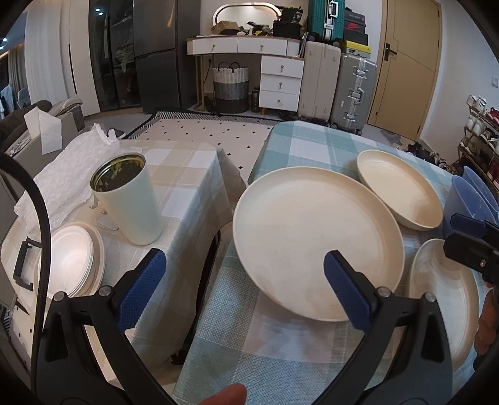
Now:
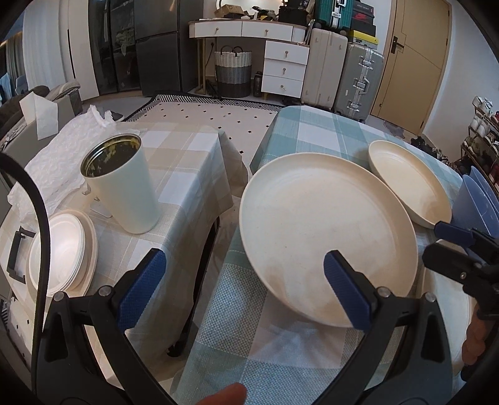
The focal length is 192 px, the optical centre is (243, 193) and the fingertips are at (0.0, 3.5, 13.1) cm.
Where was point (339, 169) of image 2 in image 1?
[328, 180]
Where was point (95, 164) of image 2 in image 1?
[103, 180]
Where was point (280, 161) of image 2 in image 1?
[272, 175]
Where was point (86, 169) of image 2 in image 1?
[95, 184]
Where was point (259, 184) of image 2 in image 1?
[252, 196]
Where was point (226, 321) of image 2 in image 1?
[222, 317]
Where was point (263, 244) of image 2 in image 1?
[255, 249]
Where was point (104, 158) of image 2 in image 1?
[111, 174]
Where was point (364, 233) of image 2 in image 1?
[352, 238]
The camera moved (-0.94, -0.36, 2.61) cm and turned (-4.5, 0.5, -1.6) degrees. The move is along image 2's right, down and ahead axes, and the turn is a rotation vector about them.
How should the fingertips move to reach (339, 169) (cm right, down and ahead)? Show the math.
Same point in image 1: (328, 180)
Lens distortion: too large to triangulate
Estimated depth ≈ 26.3 cm
Right of the camera ≈ 14.6 cm
Down from the camera ≈ -3.7 cm
From the fingertips = (right, down, depth) - fingertips = (14.6, -3.7, 26.3) - (0.0, 3.5, 13.1) = (14.6, -7.2, 13.2) cm
Between the fingers? no
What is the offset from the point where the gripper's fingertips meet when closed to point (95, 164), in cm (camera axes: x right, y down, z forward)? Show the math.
Same point in image 1: (103, 180)
Lens distortion: too large to triangulate
Estimated depth ≈ 21.6 cm
Right of the camera ≈ -21.7 cm
Down from the camera ≈ -4.2 cm
From the fingertips = (right, down, depth) - fingertips = (-21.7, -4.2, 21.6) - (0.0, 3.5, 13.1) = (-21.7, -7.7, 8.5) cm
Between the fingers? no
